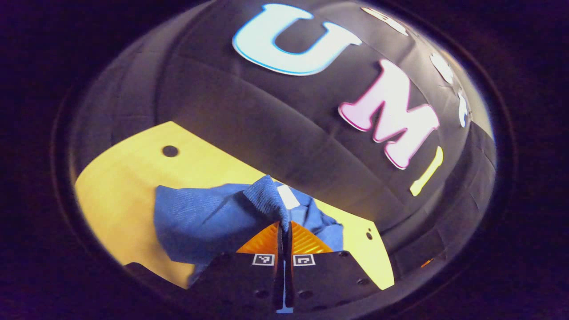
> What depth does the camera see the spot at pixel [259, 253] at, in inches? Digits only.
3.0
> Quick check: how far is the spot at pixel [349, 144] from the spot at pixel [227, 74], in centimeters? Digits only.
42.0
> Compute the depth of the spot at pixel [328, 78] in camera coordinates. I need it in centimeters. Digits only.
29.5
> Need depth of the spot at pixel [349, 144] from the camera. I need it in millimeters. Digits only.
400
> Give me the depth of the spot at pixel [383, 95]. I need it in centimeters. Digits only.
29.8
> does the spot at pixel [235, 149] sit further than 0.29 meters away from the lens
Yes.
